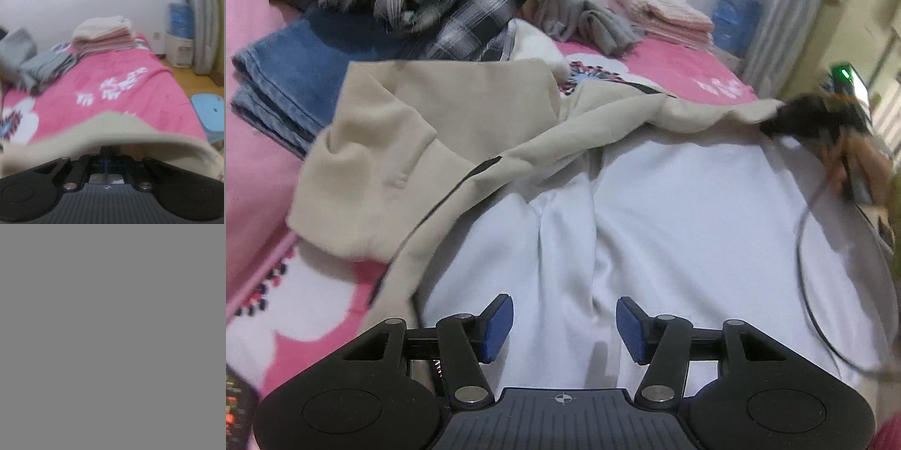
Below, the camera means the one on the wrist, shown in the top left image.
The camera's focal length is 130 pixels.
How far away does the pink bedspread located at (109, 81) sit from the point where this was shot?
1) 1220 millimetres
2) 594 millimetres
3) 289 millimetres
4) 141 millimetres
3)
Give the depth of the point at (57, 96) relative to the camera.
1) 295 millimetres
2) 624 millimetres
1)
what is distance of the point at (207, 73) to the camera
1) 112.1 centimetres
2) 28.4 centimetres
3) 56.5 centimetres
1)
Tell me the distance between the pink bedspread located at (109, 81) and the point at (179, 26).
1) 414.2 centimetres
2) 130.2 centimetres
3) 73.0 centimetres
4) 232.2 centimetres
2)
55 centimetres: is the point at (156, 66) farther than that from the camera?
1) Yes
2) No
2)
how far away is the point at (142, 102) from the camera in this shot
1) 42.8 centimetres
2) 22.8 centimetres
2)
